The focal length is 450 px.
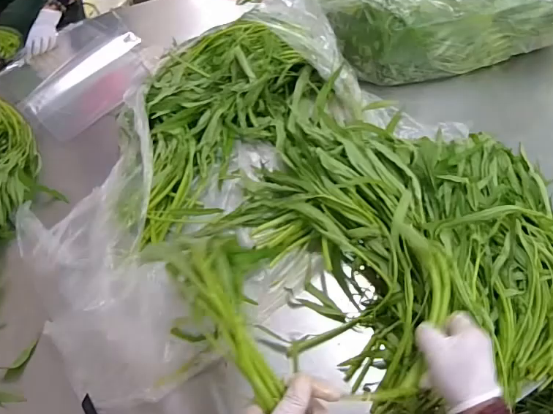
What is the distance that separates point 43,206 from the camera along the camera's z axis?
0.781 meters

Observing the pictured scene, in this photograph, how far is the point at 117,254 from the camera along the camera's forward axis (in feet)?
2.121

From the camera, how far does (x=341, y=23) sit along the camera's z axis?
0.854m

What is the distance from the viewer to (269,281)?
0.603 m

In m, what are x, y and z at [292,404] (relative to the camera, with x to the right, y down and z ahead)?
(0.007, 0.162, 0.345)

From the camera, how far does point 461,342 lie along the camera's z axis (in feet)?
1.211

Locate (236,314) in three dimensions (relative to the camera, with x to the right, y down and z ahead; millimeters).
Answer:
(-37, 92, 380)

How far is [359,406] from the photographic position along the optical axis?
50.1 centimetres

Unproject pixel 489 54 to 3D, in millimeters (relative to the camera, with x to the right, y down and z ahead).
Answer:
(458, -337, 865)

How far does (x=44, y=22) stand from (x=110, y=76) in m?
0.374

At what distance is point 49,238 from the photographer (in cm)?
66.9

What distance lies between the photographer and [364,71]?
2.811 feet

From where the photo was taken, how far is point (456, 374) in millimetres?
350
